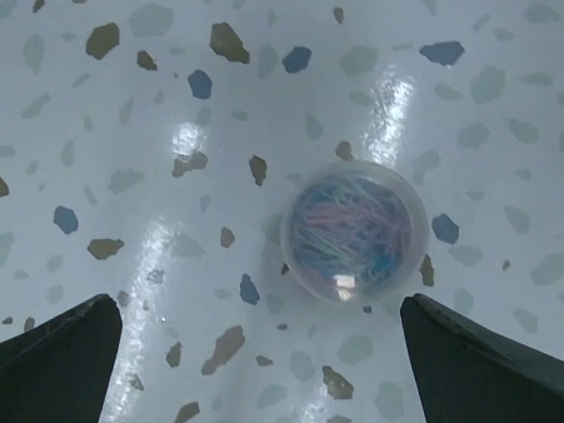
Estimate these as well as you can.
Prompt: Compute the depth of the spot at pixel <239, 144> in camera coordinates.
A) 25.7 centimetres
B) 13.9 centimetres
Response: A

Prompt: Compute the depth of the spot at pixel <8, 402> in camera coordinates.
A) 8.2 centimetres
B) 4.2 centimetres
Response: A

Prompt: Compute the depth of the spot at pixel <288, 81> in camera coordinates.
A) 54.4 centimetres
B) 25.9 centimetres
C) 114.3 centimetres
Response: B

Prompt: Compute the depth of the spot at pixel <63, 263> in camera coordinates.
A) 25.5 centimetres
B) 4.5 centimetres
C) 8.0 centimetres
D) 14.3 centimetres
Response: A

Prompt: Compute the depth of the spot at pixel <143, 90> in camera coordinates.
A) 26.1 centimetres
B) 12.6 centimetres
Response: A

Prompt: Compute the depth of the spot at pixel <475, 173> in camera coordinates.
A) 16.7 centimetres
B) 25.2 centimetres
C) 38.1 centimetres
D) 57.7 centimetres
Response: B

